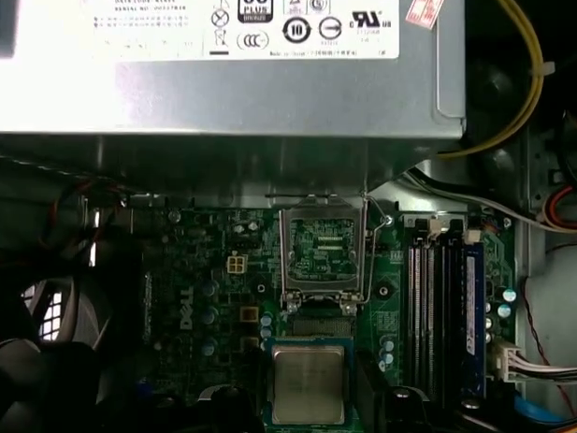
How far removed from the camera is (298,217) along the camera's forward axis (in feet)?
0.684

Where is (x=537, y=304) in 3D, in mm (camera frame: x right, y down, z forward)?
(159, 56, 234)

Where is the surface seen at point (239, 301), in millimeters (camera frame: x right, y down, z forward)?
(-30, 53, 229)

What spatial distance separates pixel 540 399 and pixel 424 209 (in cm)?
13.9

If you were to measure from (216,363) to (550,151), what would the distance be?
9.78 inches

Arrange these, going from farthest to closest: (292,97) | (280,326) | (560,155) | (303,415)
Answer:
(280,326), (560,155), (303,415), (292,97)

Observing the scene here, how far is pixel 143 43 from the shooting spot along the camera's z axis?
3.63 inches

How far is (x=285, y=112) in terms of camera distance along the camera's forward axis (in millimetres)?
91

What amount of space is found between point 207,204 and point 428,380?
175 mm

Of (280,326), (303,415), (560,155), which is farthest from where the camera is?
(280,326)

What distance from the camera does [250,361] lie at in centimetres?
14.2

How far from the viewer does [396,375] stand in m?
0.224

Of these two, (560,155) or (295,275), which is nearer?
(560,155)

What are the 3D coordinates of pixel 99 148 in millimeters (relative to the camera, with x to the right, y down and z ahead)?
(-56, -20, 109)

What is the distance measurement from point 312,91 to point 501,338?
20.9 centimetres

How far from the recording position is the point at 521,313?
0.232m

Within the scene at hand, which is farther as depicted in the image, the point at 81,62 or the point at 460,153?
the point at 460,153

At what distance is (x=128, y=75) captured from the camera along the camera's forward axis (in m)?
0.092

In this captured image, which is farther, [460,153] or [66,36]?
[460,153]

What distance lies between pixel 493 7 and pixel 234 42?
17.9cm

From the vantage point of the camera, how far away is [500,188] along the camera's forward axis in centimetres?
23.8

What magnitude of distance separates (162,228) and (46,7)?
0.504 feet

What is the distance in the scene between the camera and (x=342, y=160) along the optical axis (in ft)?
0.395
